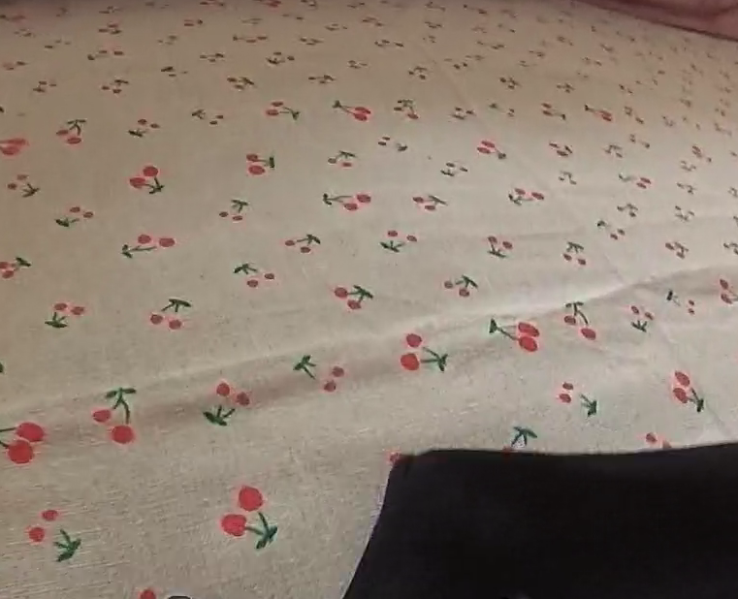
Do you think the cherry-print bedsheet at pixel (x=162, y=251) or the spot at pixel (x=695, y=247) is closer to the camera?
cherry-print bedsheet at pixel (x=162, y=251)

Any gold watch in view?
no

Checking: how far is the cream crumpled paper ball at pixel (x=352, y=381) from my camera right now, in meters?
not in frame

